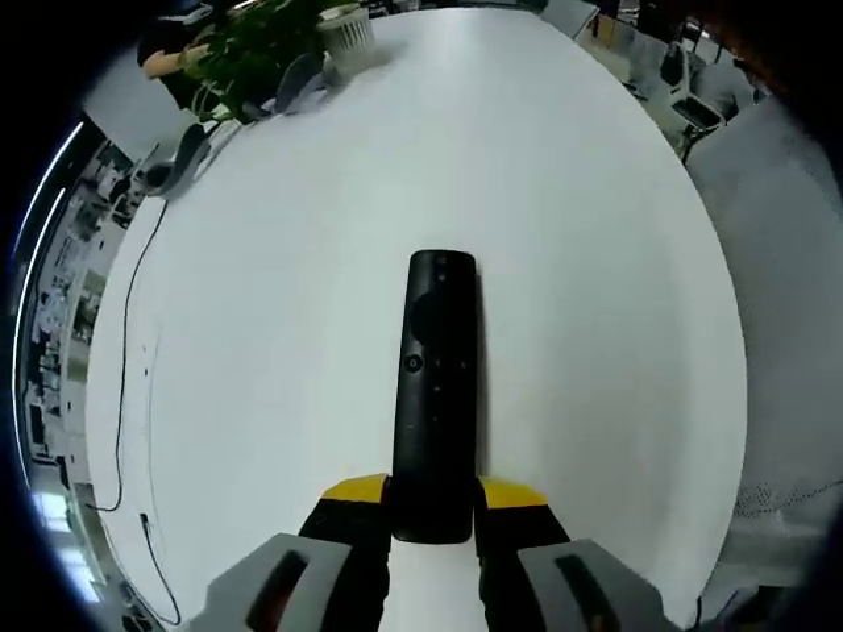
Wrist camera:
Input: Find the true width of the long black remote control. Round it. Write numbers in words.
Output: three centimetres
